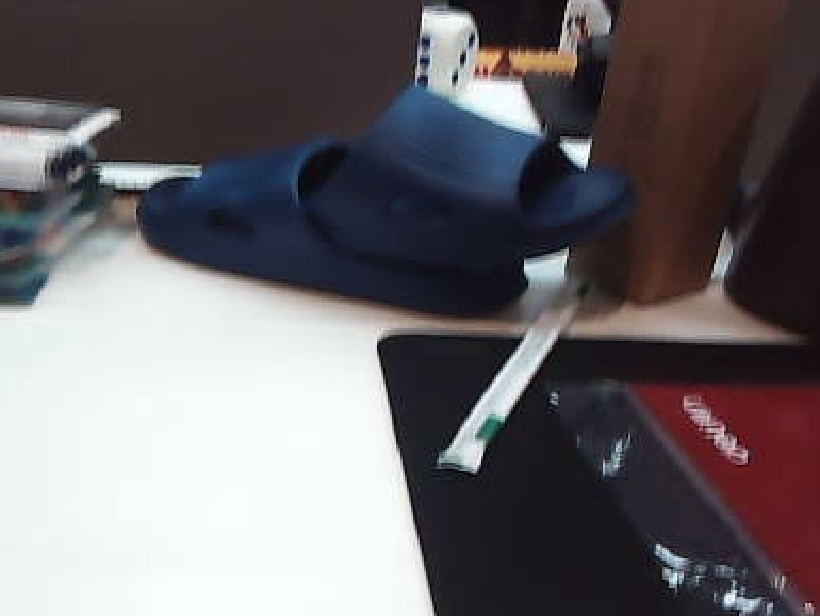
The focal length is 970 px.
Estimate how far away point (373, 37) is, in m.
0.710
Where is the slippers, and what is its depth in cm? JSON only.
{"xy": [382, 205], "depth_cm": 56.2}
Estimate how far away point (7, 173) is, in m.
0.586
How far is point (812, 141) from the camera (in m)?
0.560
